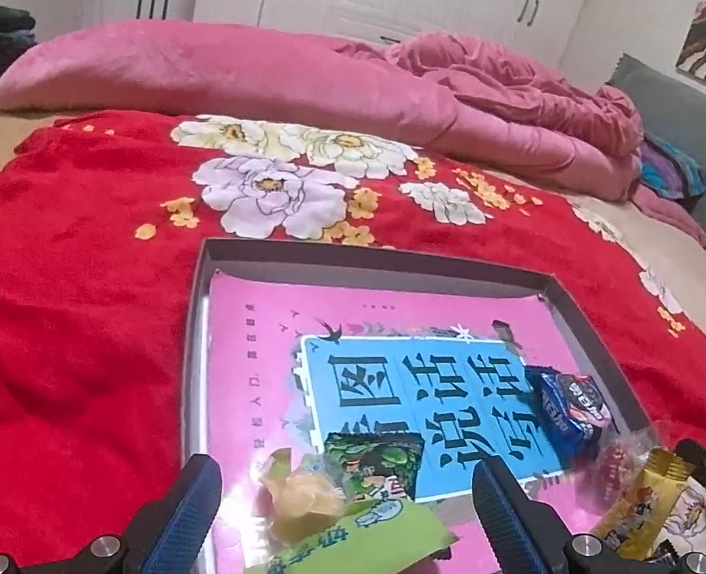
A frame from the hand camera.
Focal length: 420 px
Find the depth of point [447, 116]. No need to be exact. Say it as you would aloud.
six hundred fifty-three millimetres
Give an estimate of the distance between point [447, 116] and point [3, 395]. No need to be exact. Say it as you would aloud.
six hundred ninety-two millimetres
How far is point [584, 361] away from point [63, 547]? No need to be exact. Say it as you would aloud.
three hundred seventy-three millimetres
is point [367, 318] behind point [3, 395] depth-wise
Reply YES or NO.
YES
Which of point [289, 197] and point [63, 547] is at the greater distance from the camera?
point [289, 197]
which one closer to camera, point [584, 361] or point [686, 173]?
point [584, 361]
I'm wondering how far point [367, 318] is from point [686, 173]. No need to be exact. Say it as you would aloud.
one thousand six hundred twenty-four millimetres
